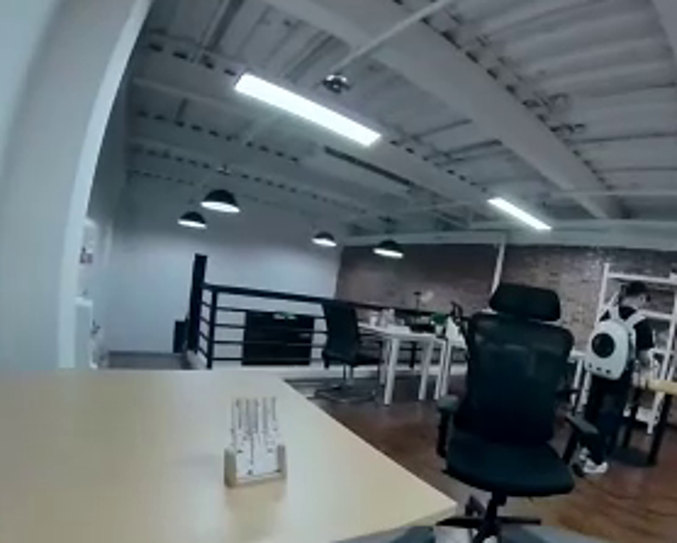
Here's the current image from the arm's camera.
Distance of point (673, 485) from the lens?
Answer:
167 centimetres
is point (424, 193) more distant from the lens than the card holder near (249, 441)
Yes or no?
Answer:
Yes
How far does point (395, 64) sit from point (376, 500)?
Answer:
254 centimetres
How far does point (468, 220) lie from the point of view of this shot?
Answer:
527 centimetres
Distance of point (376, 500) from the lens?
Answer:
53 centimetres
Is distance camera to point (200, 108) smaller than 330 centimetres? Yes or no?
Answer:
No
